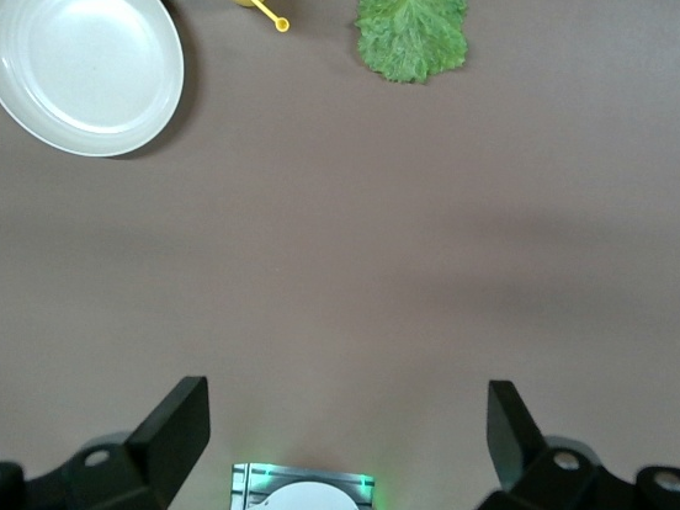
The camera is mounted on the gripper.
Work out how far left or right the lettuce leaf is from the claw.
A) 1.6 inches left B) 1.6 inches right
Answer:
B) 1.6 inches right
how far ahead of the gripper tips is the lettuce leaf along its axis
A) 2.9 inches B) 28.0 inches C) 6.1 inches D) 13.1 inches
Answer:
D) 13.1 inches
